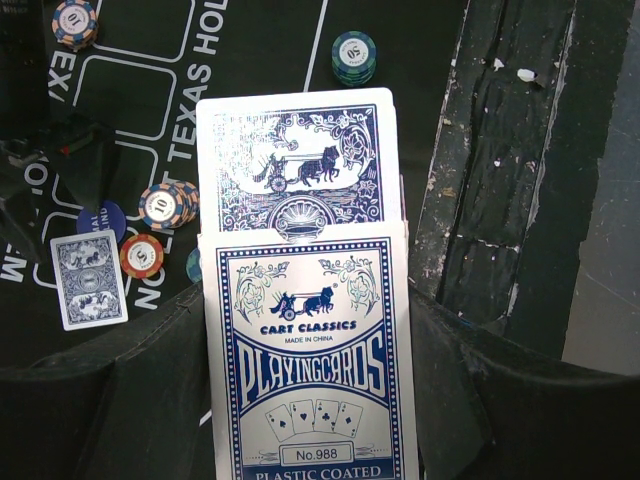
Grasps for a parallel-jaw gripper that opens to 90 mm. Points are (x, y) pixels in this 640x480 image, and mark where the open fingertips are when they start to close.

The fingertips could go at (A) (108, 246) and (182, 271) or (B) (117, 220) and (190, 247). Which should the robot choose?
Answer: A

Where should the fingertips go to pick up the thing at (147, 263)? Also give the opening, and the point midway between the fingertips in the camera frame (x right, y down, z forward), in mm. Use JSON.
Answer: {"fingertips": [[110, 256], [182, 256]], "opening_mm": 68, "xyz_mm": [-156, 12, 366]}

